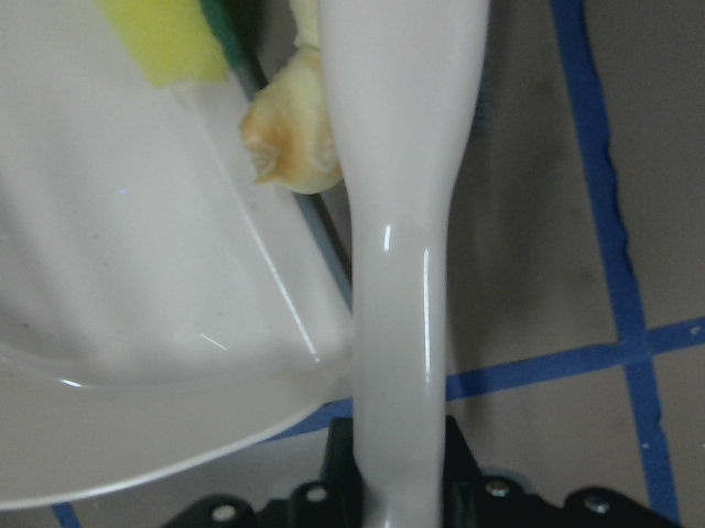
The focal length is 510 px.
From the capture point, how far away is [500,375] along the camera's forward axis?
18.3 cm

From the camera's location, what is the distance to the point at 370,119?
0.379 ft

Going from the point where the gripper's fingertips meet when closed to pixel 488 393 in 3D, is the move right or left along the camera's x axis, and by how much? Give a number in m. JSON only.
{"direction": "right", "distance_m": 0.036}

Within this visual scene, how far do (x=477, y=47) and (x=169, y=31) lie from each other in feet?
0.32

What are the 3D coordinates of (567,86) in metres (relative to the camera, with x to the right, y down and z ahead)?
(0.064, -0.053, 0.156)

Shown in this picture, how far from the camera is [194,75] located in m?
0.16

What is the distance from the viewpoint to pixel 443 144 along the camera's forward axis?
11.7 cm

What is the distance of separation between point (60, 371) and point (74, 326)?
17 millimetres

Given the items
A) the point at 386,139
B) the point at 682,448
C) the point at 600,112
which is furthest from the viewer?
the point at 682,448

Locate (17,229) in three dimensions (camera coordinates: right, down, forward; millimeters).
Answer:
(-119, -11, 177)

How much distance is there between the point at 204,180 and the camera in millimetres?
172

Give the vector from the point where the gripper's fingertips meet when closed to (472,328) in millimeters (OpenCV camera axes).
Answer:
(29, -36, 20)

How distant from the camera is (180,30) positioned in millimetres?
156

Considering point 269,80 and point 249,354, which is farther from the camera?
point 249,354

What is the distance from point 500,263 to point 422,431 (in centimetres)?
7.2

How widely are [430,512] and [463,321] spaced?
0.07 metres

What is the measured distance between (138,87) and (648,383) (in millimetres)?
201

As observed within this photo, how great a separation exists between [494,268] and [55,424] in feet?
0.51

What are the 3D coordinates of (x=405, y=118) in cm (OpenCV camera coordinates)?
(1.0, -3.2, 11.4)

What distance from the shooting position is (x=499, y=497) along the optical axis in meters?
0.11

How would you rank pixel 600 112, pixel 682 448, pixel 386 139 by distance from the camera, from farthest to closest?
pixel 682 448 → pixel 600 112 → pixel 386 139

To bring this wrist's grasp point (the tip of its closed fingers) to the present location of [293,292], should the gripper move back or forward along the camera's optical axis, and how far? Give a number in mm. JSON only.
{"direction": "forward", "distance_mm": 20}

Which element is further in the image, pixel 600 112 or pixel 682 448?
pixel 682 448

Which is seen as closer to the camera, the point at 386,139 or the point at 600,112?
the point at 386,139

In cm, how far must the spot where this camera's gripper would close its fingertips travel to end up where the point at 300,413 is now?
3.2

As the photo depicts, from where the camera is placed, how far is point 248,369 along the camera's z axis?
189 millimetres

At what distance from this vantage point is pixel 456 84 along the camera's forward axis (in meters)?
0.12
